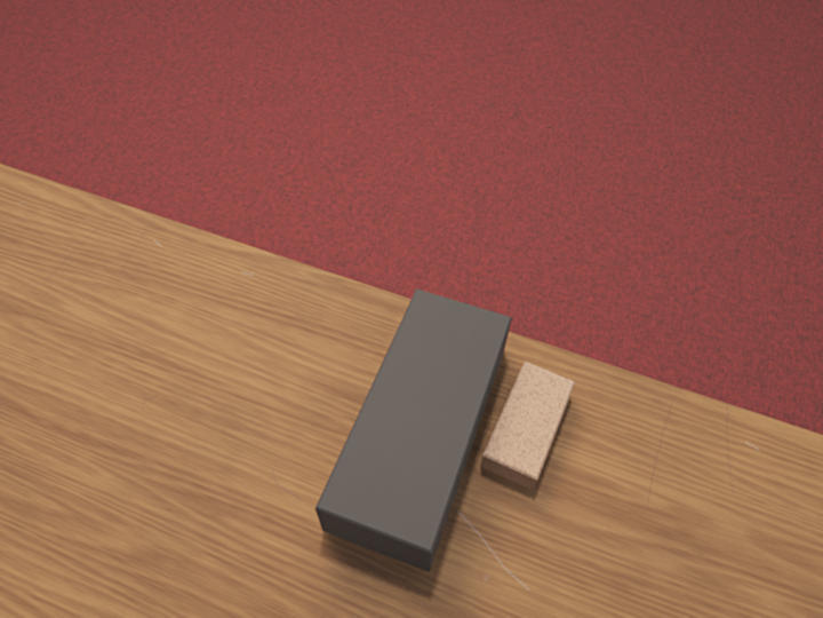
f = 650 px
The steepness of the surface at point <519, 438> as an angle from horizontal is 0°.
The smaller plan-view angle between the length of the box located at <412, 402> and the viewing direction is 20°.
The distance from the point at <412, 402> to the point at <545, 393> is 63 mm.
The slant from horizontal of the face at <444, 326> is 0°.
